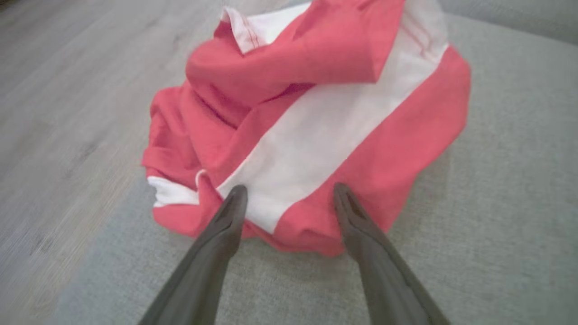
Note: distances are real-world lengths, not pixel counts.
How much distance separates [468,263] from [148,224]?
17.8 cm

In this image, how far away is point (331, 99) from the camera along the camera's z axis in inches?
4.04

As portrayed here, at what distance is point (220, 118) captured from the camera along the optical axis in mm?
114

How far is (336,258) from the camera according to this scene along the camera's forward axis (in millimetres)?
110

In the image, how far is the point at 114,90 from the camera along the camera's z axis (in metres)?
0.703

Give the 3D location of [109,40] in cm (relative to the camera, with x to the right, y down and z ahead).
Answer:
(-70.9, -52.0, 82.9)

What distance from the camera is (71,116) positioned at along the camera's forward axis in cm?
65.6

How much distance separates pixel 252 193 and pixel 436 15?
0.121 metres

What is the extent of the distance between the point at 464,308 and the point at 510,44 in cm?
23.3

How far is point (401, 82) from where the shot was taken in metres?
0.097

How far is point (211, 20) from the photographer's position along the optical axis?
0.871 meters

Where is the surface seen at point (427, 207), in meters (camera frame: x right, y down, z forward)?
(0.075, 0.019, 0.118)

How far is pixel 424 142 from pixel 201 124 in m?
0.106

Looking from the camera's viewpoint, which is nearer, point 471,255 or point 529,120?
point 471,255

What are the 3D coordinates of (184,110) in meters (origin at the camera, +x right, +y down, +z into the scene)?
(-0.055, -0.033, 0.115)

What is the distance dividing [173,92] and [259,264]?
0.384 feet

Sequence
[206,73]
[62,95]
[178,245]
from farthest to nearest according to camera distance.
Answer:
[62,95] > [178,245] > [206,73]

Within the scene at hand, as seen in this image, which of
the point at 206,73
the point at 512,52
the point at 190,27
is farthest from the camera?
the point at 190,27

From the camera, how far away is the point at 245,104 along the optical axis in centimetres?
10.6

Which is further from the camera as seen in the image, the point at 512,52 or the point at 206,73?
the point at 512,52

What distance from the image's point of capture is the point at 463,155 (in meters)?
0.131

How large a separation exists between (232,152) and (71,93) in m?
0.959
